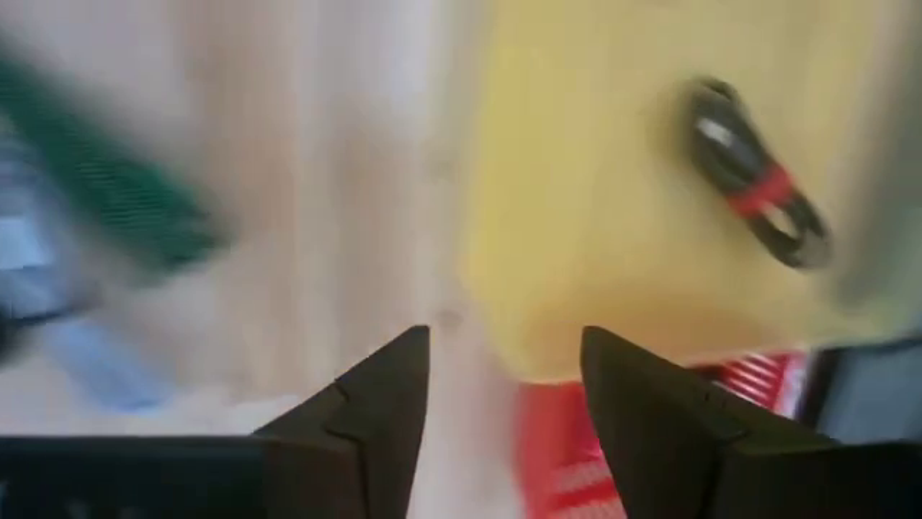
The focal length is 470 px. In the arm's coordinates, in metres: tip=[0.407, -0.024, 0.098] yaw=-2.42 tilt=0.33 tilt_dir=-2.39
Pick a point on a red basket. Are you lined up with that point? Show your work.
Red basket: pixel (558, 460)
Going straight down, the gripper lands at: (407, 222)
Gap right in the image ≈ 0.054 m
Gap up in the image ≈ -0.104 m
Image right, in the arm's axes = (cos(yaw), sin(yaw)) = (cos(-2.42), sin(-2.42)) = (-0.751, -0.661)
Image up, in the arm's axes = (-sin(yaw), cos(yaw)) = (0.661, -0.751)
Move = gap right × image right + gap up × image up = 0.054 × (-0.751, -0.661) + (-0.104) × (0.661, -0.751) = (-0.109, 0.042) m
Goal = tip + move = (0.407, -0.024) + (-0.109, 0.042) = (0.298, 0.018) m
Distance to move = √((-0.109)² + 0.042²) = 0.117 m
Lined up (within 0.02 m)? 0.117 ≥ 0.02, so no
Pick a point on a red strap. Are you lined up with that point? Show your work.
Red strap: pixel (770, 193)
Going straight down, the gripper lands at: (407, 222)
Gap right in the image ≈ 0.186 m
Gap up in the image ≈ 0.006 m
Image right, in the arm's axes = (cos(yaw), sin(yaw)) = (cos(-2.42), sin(-2.42)) = (-0.751, -0.661)
Image up, in the arm's axes = (-sin(yaw), cos(yaw)) = (0.661, -0.751)
Move = gap right × image right + gap up × image up = 0.186 × (-0.751, -0.661) + 0.006 × (0.661, -0.751) = (-0.136, -0.127) m
Goal = tip + move = (0.407, -0.024) + (-0.136, -0.127) = (0.271, -0.151) m
Distance to move = √((-0.136)² + (-0.127)²) = 0.186 m
Lined up (within 0.02 m)? 0.186 ≥ 0.02, so no
